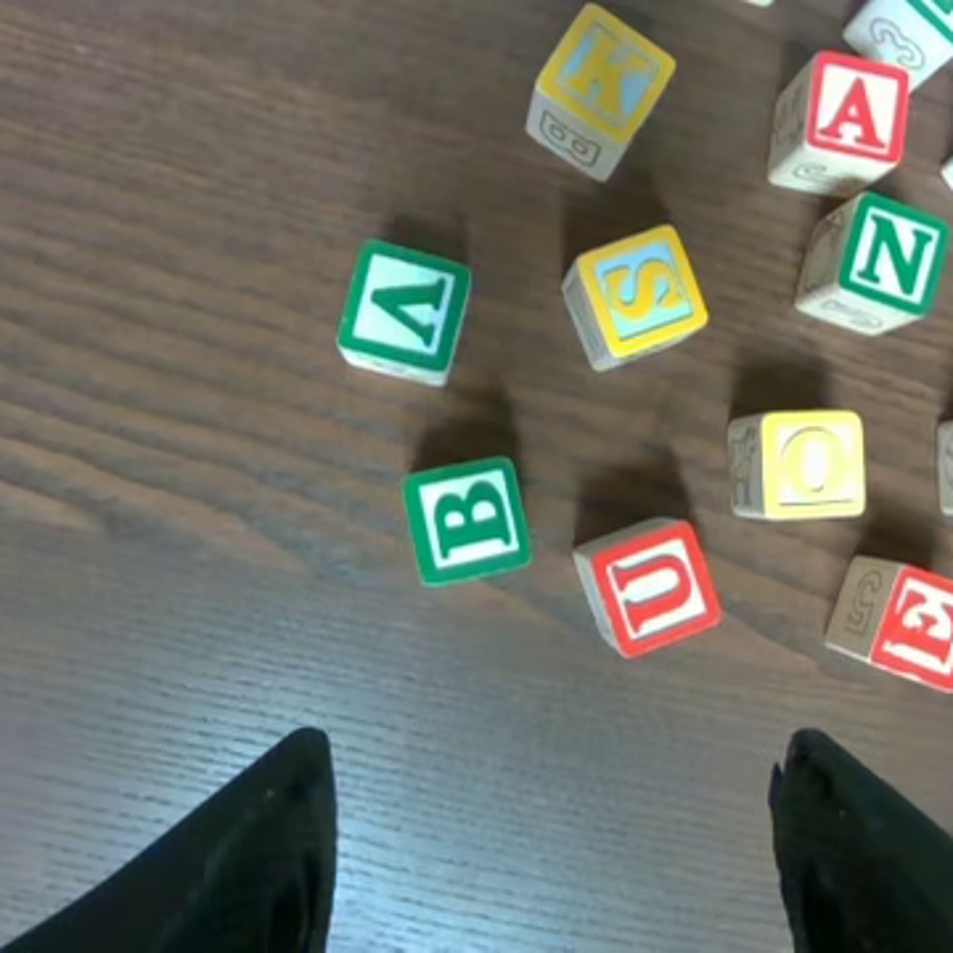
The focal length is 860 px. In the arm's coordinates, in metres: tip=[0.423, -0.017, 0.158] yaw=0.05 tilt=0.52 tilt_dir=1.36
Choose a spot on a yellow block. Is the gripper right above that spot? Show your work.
Yellow block: pixel (634, 273)
Where the gripper would land: (464, 616)
Error right in the picture ≈ 0.043 m
Error up in the picture ≈ 0.096 m
Picture right, in the arm's axes = (cos(yaw), sin(yaw)) = (cos(0.05), sin(0.05)) = (0.999, 0.050)
Picture up, in the arm's axes = (-sin(yaw), cos(yaw)) = (-0.050, 0.999)
Move = error right × picture right + error up × picture up = 0.043 × (0.999, 0.050) + 0.096 × (-0.050, 0.999) = (0.038, 0.098) m
New position = tip + move = (0.423, -0.017) + (0.038, 0.098) = (0.461, 0.081) m
Distance to move = √(0.038² + 0.098²) = 0.105 m
Lined up (within 0.02 m)? 0.105 ≥ 0.02, so no
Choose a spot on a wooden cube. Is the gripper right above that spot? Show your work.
Wooden cube: pixel (604, 78)
Where the gripper would land: (464, 616)
Error right in the picture ≈ 0.035 m
Error up in the picture ≈ 0.149 m
Picture right, in the arm's axes = (cos(yaw), sin(yaw)) = (cos(0.05), sin(0.05)) = (0.999, 0.050)
Picture up, in the arm's axes = (-sin(yaw), cos(yaw)) = (-0.050, 0.999)
Move = error right × picture right + error up × picture up = 0.035 × (0.999, 0.050) + 0.149 × (-0.050, 0.999) = (0.028, 0.151) m
New position = tip + move = (0.423, -0.017) + (0.028, 0.151) = (0.451, 0.134) m
Distance to move = √(0.028² + 0.151²) = 0.154 m
Lined up (within 0.02 m)? 0.154 ≥ 0.02, so no
